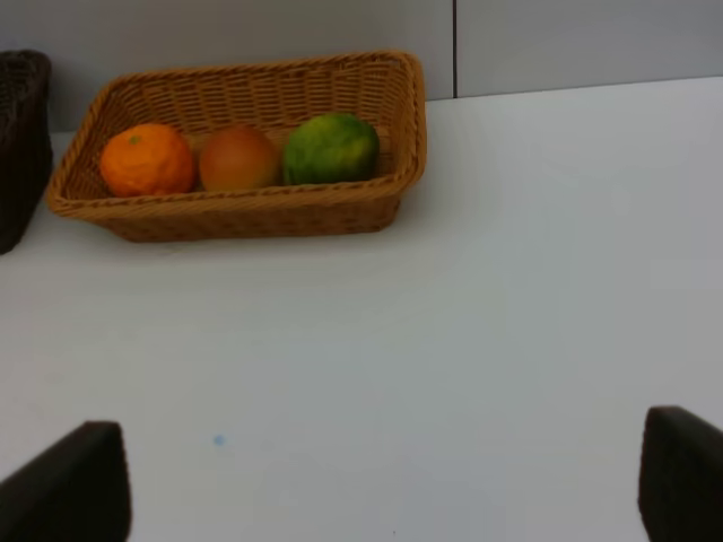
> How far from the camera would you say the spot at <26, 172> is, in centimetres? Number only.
58.5
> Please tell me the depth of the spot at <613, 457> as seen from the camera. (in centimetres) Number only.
39.1
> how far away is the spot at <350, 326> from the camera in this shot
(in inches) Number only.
19.0
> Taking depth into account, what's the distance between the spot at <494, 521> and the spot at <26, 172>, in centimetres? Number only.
47.0
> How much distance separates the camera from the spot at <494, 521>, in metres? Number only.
0.375
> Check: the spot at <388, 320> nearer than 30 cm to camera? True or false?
False.
